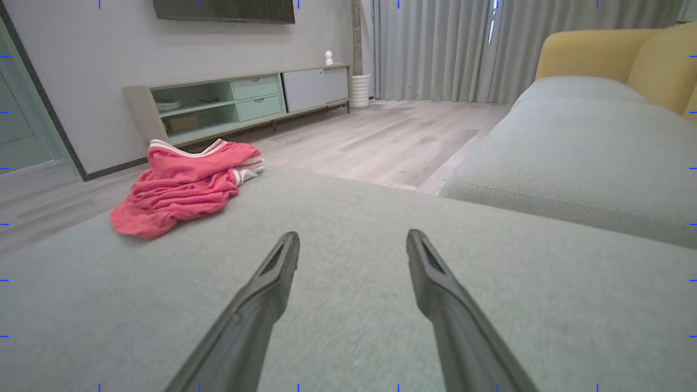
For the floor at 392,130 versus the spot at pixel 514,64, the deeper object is the spot at pixel 514,64.
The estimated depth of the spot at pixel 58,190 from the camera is 1.60 m.
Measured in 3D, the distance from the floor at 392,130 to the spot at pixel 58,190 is 2.34 m.
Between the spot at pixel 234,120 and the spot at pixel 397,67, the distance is 2.51 m.
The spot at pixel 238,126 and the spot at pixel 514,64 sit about 2.94 m from each other.
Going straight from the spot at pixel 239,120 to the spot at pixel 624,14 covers 3.49 m.
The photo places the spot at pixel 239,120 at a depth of 2.03 m.
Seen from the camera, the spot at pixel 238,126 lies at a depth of 1.99 m.
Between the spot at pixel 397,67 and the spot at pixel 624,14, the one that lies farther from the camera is the spot at pixel 397,67.
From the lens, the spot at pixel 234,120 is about 2.04 m away.
